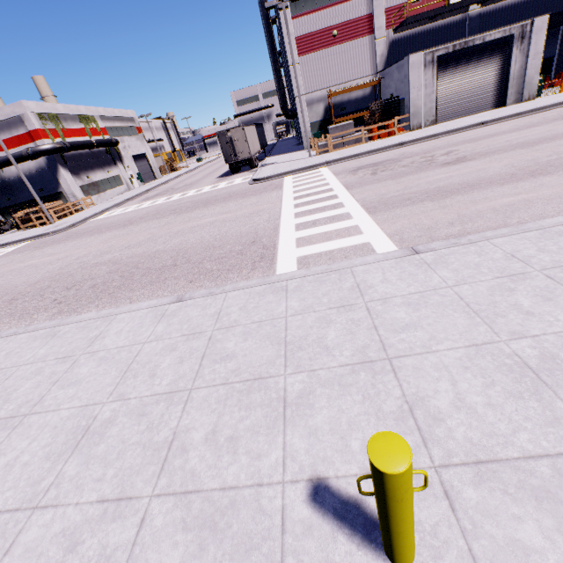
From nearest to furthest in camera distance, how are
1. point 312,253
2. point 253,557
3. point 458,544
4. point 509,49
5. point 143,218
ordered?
point 458,544
point 253,557
point 312,253
point 143,218
point 509,49

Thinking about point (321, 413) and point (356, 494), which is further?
point (321, 413)

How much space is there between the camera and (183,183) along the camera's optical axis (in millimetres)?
33531

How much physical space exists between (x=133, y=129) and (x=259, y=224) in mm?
48993

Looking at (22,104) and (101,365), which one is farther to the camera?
(22,104)

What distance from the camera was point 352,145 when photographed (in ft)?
74.0

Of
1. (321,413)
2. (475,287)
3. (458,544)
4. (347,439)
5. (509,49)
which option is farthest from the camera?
(509,49)

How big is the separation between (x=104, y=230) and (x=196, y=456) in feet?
62.2

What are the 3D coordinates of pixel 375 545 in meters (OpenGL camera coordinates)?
(0.67, -1.90, -2.03)

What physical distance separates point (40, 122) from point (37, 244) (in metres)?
18.7

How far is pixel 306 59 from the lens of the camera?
86.9 feet

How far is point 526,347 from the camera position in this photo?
313cm

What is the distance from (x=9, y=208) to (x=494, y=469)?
4689 centimetres

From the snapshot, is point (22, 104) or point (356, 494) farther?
point (22, 104)

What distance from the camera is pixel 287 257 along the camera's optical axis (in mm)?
7488

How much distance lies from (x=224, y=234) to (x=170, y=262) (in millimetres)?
2359

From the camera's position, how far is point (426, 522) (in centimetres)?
207

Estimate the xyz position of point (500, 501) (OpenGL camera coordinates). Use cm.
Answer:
(161, -162, -207)

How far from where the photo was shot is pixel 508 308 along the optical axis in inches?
145

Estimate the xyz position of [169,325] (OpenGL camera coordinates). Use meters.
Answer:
(-2.14, -0.85, -5.36)

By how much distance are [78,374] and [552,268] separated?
25.0ft

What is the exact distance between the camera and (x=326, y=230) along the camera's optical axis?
8539 mm

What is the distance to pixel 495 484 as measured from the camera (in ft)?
7.09
